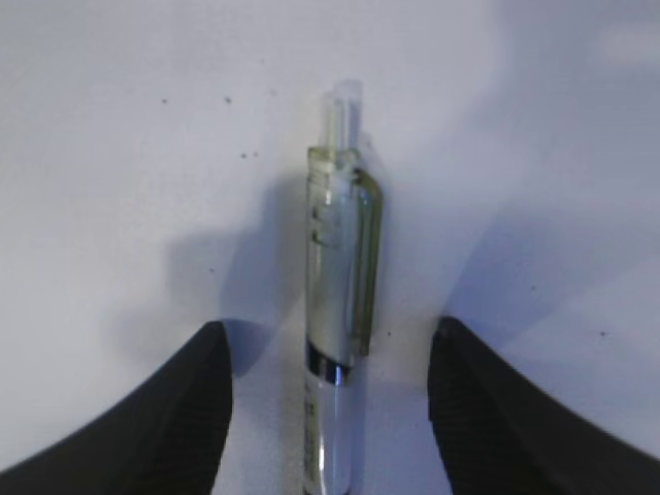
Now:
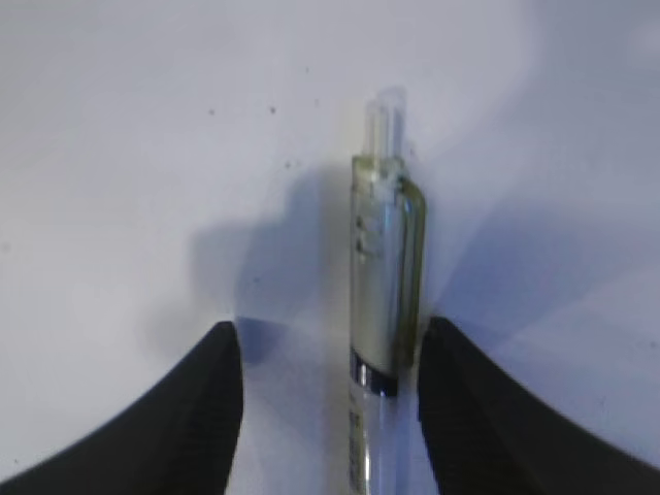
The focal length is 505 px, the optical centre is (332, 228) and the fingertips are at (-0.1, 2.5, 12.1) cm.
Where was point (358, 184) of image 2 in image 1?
[314, 175]
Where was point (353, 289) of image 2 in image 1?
[308, 279]
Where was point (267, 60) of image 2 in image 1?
[222, 50]
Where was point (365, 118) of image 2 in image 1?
[320, 109]
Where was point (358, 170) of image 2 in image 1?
[314, 161]
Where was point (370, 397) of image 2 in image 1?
[325, 386]
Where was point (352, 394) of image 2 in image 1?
[307, 384]
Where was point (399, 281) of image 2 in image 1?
[355, 271]
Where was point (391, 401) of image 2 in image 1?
[346, 390]
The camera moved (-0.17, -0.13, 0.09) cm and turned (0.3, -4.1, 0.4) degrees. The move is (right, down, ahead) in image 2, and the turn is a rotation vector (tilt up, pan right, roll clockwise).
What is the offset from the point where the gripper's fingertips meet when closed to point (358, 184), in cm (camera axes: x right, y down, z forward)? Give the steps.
Same point in image 1: (314, 175)
Lens distortion: small
Corrected for the turn = (314, 175) rotated by (-0.3, 4.1, -0.4) degrees = (350, 178)
Disparity in x = 350 - 358 = -8 px, too small to triangulate
Estimated depth: about 10.4 cm
Right of the camera = (x - centre x) * depth / focal length = (358 - 332) * 10.4 / 505 = 0.5 cm
Down from the camera = (y - centre y) * depth / focal length = (184 - 228) * 10.4 / 505 = -0.9 cm
From the fingertips = (right, down, depth) - fingertips = (0.5, -0.9, 10.4) - (-0.1, 2.5, 12.1) = (0.6, -3.4, -1.7) cm
Between the fingers? no
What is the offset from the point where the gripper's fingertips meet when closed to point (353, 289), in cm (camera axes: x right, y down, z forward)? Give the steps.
Same point in image 1: (308, 279)
Lens distortion: small
Corrected for the turn = (308, 279) rotated by (-0.3, 4.1, -0.4) degrees = (345, 282)
Disparity in x = 345 - 353 = -8 px, too small to triangulate
Estimated depth: about 11.2 cm
Right of the camera = (x - centre x) * depth / focal length = (353 - 332) * 11.2 / 505 = 0.5 cm
Down from the camera = (y - centre y) * depth / focal length = (289 - 228) * 11.2 / 505 = 1.4 cm
From the fingertips = (right, down, depth) - fingertips = (0.5, 1.4, 11.2) - (-0.1, 2.5, 12.1) = (0.6, -1.1, -0.9) cm
Between the fingers? maybe
